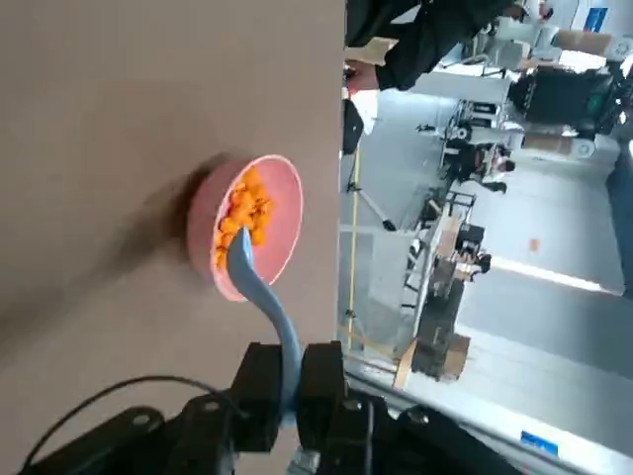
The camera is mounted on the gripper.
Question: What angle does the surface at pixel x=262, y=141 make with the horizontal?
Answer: 0 deg.

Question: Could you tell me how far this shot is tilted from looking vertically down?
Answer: 68 deg.

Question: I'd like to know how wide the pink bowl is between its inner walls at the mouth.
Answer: 132 mm.

